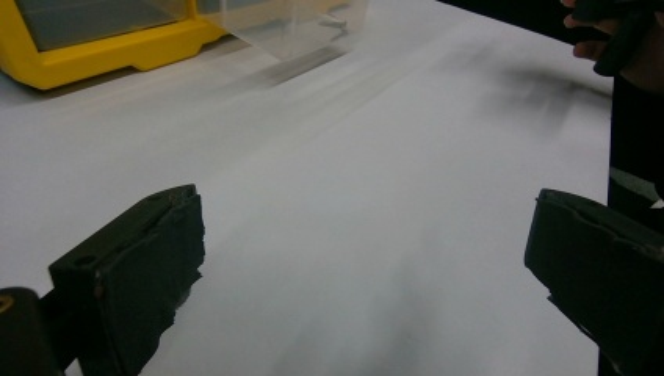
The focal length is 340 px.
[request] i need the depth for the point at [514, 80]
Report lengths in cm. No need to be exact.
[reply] 36 cm or so.
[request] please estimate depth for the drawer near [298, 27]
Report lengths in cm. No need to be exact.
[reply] Approximately 25 cm.
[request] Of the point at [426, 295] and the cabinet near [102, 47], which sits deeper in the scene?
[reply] Looks like the cabinet near [102, 47].
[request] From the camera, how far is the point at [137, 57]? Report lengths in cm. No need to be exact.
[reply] About 25 cm.
